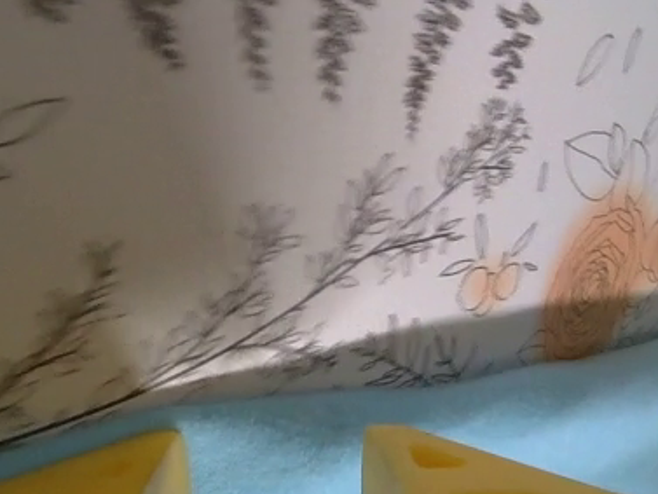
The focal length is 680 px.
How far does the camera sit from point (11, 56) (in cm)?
6.4

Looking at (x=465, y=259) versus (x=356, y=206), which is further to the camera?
(x=465, y=259)

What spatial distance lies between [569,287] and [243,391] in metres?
0.088

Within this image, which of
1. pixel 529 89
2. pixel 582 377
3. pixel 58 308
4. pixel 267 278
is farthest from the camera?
pixel 582 377

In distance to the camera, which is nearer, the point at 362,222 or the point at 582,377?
the point at 362,222

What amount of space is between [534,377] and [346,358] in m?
0.057

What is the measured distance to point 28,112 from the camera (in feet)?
0.220

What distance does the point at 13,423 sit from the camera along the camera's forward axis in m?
0.078

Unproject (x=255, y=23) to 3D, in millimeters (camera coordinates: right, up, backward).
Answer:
(-9, 27, -82)

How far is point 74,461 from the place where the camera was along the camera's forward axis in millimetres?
78

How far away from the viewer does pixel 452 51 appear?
107mm

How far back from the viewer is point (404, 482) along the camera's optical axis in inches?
2.97

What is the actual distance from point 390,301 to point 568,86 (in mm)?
54

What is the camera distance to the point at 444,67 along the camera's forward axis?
10.7cm

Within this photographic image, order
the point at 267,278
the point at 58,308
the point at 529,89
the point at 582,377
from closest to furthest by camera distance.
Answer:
1. the point at 58,308
2. the point at 267,278
3. the point at 529,89
4. the point at 582,377

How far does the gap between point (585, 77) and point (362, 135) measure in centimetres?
5.8

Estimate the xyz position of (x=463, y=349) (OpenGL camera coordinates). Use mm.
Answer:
(26, -20, -139)

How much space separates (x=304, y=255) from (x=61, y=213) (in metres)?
0.038

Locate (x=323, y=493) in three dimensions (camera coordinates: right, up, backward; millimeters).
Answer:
(-1, -41, -117)

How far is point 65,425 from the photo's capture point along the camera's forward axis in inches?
3.29

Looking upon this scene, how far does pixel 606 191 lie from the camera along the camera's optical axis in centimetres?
15.5

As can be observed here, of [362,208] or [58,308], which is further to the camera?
[362,208]

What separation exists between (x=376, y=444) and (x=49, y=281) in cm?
4.4
